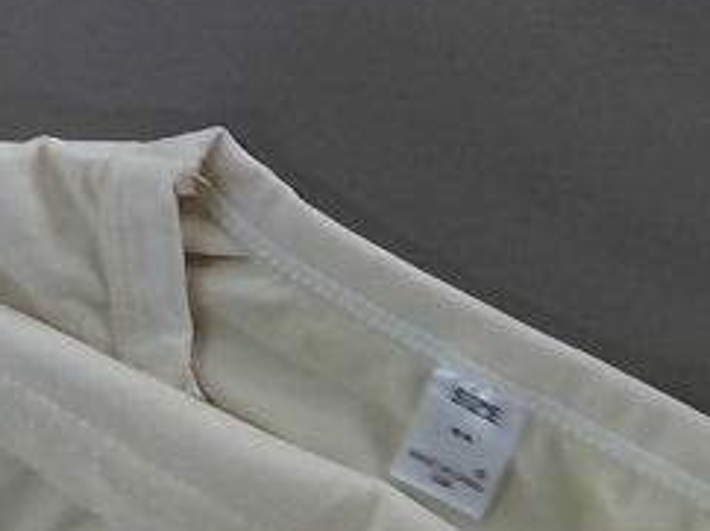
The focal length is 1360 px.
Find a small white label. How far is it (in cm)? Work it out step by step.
Position in the image: (459, 450)
Edge pixels: (437, 497), (484, 389)
Size in the image = sqrt((484 - 437)**2 + (497 - 389)**2) = 118 px
Physical size ~ 2.5 cm
Distance = focal length * physical size / size in the image = 1360 * 2.5 / 118 = 28.8 cm
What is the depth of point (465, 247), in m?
0.281
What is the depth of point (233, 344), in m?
0.296
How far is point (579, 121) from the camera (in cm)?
27.3
